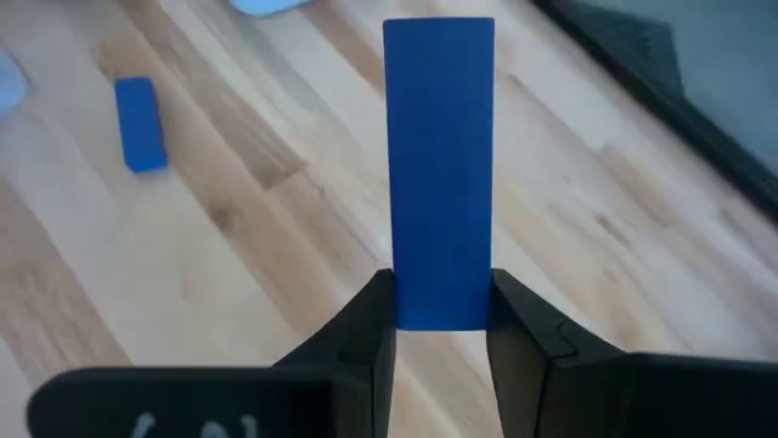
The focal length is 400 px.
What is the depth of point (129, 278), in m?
0.26
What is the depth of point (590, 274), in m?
0.32
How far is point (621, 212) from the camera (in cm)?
34.9
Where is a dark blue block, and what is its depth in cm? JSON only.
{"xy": [439, 49], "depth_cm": 8.5}
